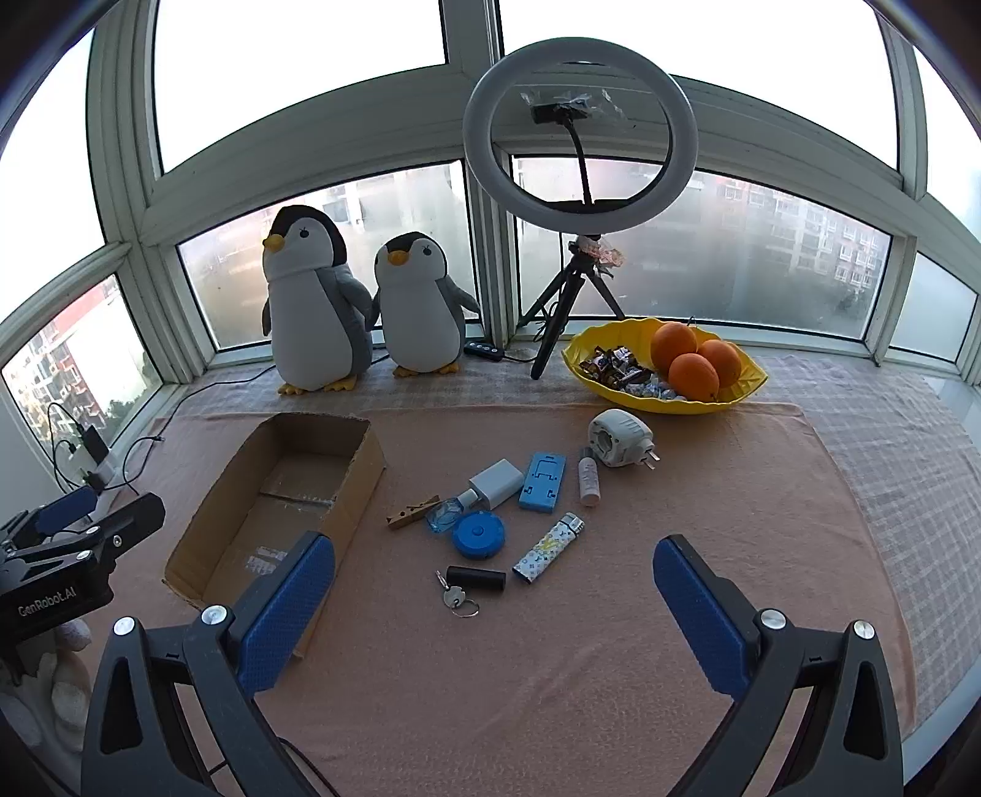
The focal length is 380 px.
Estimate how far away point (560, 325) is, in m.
0.507
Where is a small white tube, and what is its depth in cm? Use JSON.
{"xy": [589, 476], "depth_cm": 37.7}
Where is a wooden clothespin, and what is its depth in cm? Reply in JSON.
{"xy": [414, 514], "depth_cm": 37.0}
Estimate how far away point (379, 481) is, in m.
0.418
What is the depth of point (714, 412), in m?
0.456
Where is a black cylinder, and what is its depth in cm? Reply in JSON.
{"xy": [477, 578], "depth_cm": 30.8}
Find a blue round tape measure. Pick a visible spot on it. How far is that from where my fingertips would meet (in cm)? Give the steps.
Where the fingertips would meet: at (495, 530), depth ~ 12.9 cm
Blue round tape measure: at (480, 535), depth ~ 34.2 cm
Ahead = object depth - fingertip depth = 34.2 - 12.9 = 21.3 cm
Right of the fingertips ~ -1.2 cm
Down from the fingertips ~ 6.5 cm
Total distance = sqrt(ahead**2 + right**2 + down**2) = sqrt(21.3**2 + (-1.2)**2 + 6.5**2) = 22.3 cm
